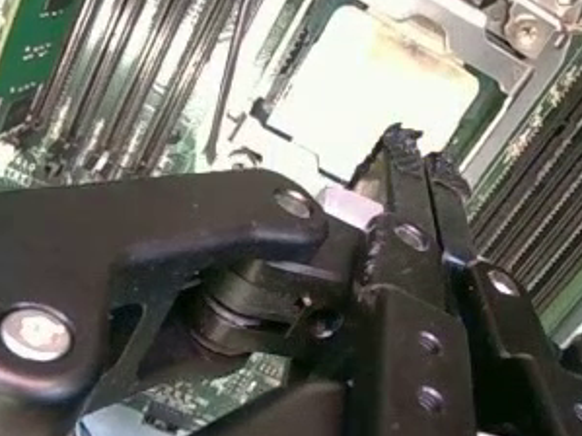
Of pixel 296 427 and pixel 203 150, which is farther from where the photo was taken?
pixel 203 150

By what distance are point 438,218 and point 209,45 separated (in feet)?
0.301

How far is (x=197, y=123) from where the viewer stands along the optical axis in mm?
216

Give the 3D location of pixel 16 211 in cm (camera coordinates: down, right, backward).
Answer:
(-0.1, -2.9, -8.4)

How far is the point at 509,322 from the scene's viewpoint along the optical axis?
4.43 inches

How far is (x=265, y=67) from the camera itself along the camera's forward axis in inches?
8.04

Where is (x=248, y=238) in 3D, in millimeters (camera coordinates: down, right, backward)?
(3, -5, -102)

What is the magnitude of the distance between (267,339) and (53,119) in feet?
0.429

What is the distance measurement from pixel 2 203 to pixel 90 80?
0.436ft

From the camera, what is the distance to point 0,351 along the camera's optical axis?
0.219 feet

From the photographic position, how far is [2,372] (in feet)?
0.215

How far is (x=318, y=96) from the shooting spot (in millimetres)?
202

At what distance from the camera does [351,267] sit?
11.6cm

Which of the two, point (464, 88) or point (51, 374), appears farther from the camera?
point (464, 88)

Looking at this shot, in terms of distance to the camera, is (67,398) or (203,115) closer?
(67,398)

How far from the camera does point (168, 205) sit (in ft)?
0.322

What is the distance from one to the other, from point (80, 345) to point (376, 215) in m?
0.066

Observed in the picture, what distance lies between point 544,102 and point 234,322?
13.2 centimetres

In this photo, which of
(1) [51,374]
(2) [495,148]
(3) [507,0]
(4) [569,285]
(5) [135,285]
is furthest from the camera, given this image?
(4) [569,285]

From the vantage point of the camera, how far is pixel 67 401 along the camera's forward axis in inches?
2.68

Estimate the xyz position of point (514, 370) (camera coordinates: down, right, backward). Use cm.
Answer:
(2.0, 2.9, -9.8)

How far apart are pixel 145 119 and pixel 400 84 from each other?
70mm

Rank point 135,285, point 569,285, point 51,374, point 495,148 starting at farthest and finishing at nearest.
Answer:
point 569,285, point 495,148, point 135,285, point 51,374
